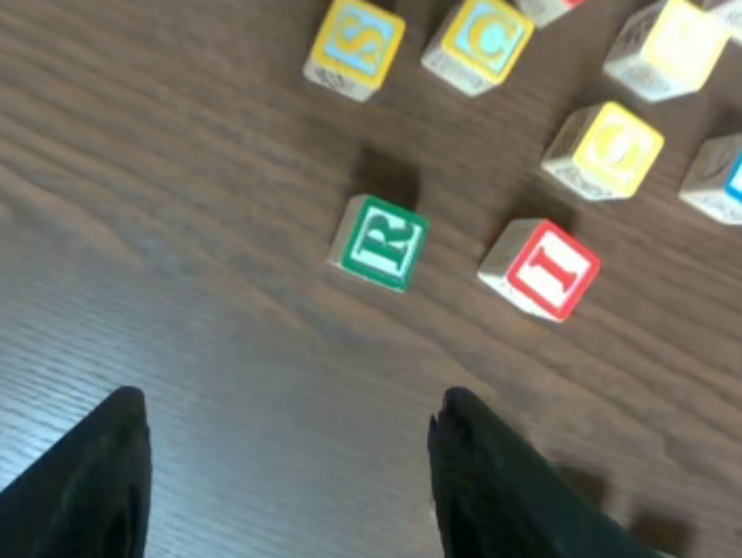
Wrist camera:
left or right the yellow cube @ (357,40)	right
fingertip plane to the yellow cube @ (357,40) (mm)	193
